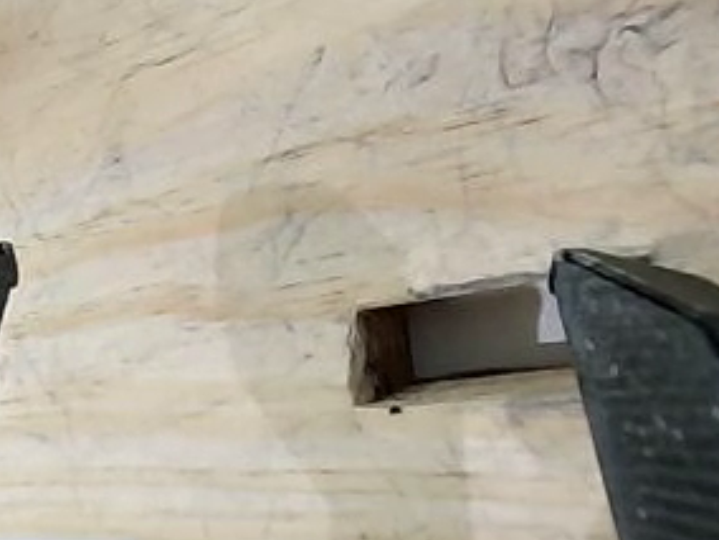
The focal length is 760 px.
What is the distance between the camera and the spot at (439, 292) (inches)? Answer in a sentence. Relative to the camera, the spot at (439, 292) sits at a depth of 4.5 in.
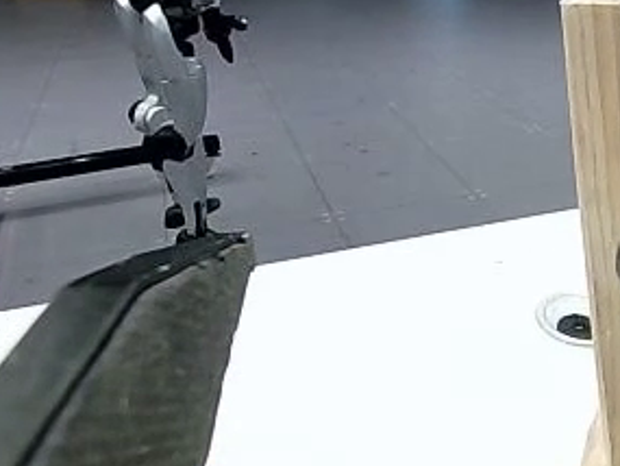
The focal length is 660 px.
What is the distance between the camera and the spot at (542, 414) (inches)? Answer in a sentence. Relative to the camera, the spot at (542, 414) sits at a depth of 13.6 in.
